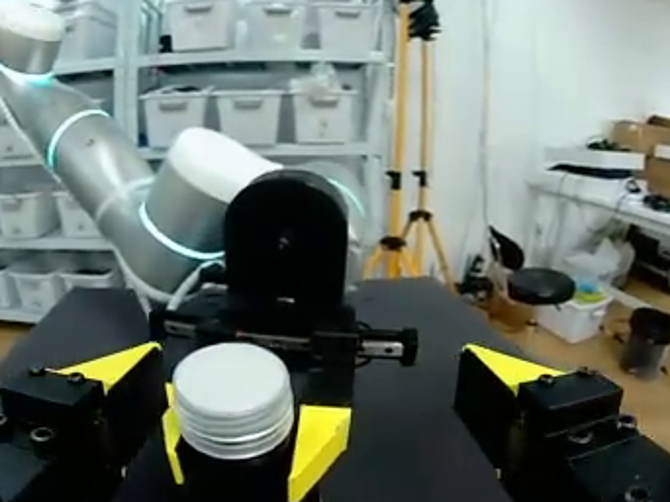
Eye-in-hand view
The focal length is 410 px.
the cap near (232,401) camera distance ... 0.1 meters
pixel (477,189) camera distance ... 2.4 meters
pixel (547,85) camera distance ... 2.3 meters
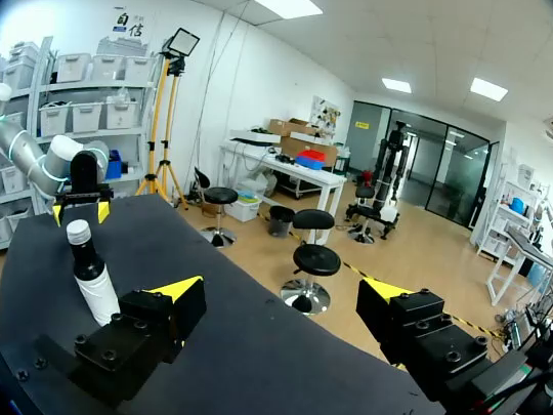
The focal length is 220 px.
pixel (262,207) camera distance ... 2.9 meters
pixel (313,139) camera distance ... 2.9 meters
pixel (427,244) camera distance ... 2.6 meters
